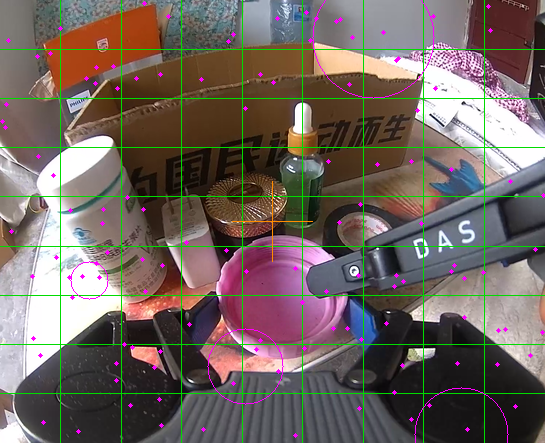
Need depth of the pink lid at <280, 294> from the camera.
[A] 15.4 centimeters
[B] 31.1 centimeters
A
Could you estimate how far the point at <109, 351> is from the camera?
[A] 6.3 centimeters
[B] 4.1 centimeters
A
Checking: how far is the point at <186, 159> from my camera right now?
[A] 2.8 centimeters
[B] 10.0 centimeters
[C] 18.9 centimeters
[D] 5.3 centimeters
C
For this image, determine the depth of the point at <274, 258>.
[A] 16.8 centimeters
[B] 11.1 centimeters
A
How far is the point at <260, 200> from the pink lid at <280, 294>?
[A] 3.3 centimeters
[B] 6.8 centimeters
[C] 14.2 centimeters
B
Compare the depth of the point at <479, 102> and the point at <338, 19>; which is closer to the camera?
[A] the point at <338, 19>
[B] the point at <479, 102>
B
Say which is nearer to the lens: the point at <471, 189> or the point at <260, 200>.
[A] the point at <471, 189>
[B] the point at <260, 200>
B
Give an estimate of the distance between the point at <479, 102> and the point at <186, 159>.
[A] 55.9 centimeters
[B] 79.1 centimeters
A
